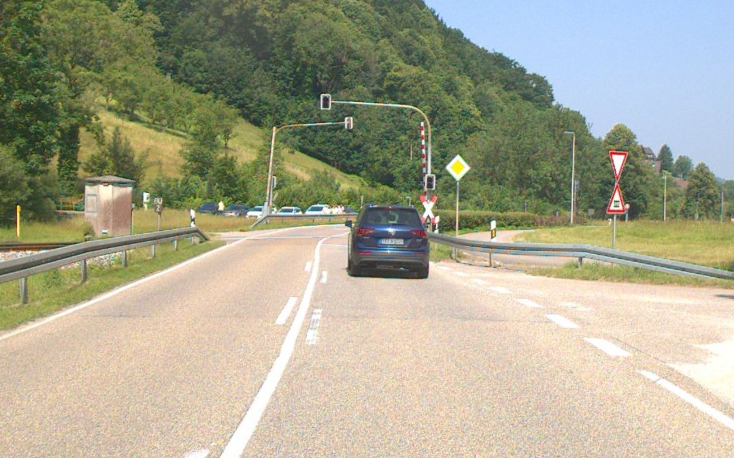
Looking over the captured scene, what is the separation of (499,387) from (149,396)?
3025 mm

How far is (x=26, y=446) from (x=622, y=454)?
153 inches

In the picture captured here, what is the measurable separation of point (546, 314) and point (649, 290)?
663 cm

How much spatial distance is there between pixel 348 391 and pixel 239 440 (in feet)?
7.22

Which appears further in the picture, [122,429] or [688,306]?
[688,306]

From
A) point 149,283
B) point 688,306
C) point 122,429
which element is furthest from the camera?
point 149,283

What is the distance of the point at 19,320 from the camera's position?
586 inches

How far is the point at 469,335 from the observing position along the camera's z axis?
13.8m

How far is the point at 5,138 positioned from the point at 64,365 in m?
61.2

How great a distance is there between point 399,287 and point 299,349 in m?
10.3

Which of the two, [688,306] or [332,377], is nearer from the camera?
[332,377]

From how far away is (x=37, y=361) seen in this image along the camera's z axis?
1135 centimetres

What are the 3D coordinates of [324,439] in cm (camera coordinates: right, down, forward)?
(-29, 138, 762)

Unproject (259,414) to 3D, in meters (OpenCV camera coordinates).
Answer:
(-0.81, 1.34, 8.38)

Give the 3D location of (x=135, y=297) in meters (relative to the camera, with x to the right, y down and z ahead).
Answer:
(-3.88, 1.09, 18.66)

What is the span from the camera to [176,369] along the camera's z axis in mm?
10724

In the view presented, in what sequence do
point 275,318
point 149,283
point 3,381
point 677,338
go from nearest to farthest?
point 3,381 < point 677,338 < point 275,318 < point 149,283

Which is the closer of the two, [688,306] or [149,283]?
[688,306]

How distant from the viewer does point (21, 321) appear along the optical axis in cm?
1474

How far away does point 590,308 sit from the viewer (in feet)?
60.7

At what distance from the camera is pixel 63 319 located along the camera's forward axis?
15300 millimetres

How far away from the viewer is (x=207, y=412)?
8472 mm

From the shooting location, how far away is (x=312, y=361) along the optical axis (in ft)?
37.0
